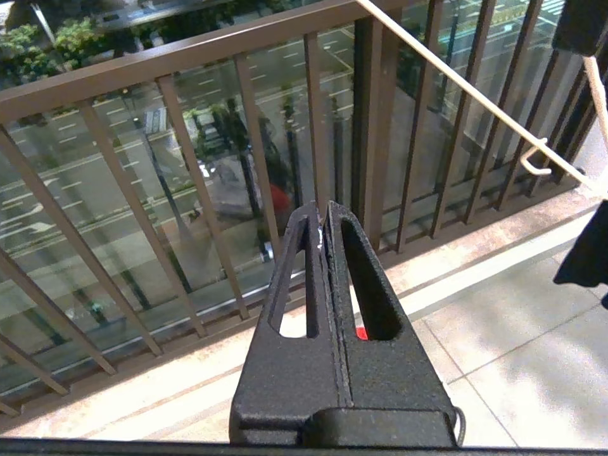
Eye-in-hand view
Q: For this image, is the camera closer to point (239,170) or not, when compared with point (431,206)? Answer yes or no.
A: yes
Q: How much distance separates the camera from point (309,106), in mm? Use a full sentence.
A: Judging by eye, point (309,106) is 811mm from the camera.
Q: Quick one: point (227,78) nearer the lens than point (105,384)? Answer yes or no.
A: yes
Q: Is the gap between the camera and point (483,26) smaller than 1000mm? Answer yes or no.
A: yes
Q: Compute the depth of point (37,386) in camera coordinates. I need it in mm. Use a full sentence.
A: Point (37,386) has a depth from the camera of 1005mm.
